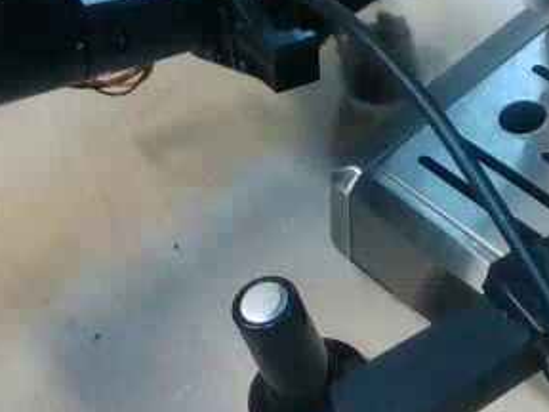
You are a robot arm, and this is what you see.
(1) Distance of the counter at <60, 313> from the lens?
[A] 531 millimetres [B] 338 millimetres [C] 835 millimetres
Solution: A
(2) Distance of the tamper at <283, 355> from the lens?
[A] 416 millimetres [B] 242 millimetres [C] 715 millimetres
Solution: A
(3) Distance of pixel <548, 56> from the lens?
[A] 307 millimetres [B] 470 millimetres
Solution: B
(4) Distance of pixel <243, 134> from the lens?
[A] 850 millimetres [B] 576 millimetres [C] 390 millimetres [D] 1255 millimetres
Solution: B
